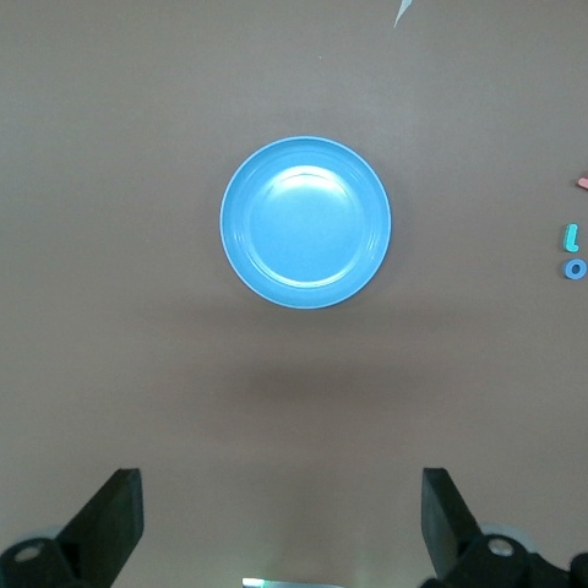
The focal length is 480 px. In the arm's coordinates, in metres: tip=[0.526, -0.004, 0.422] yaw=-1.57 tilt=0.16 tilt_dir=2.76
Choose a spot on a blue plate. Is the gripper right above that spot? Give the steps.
Blue plate: at (305, 217)
Going straight down, the gripper lands at: (325, 269)
Offset right in the image: about -0.023 m
Offset up in the image: about 0.063 m
Image right, in the arm's axes = (cos(yaw), sin(yaw)) = (cos(-1.57), sin(-1.57)) = (0.001, -1.000)
Image up, in the arm's axes = (-sin(yaw), cos(yaw)) = (1.000, 0.001)
Move = offset right * image right + offset up * image up = -0.023 * (0.001, -1.000) + 0.063 * (1.000, 0.001) = (0.063, 0.023) m
Target = tip + move = (0.526, -0.004) + (0.063, 0.023) = (0.589, 0.019) m
Distance to move = sqrt(0.063^2 + 0.023^2) = 0.067 m
Lined up (within 0.02 m)? 0.067 >= 0.02, so no
